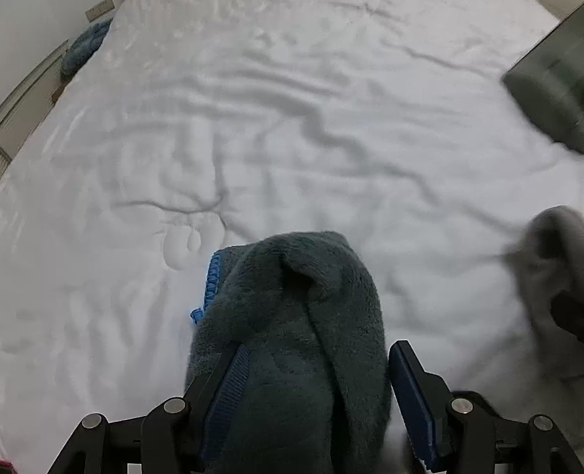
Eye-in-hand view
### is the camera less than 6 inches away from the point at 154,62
No.

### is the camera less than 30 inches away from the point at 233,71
Yes.

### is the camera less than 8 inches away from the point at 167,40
No.

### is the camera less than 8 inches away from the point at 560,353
Yes.

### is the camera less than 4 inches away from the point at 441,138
No.

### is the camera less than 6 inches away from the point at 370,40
No.

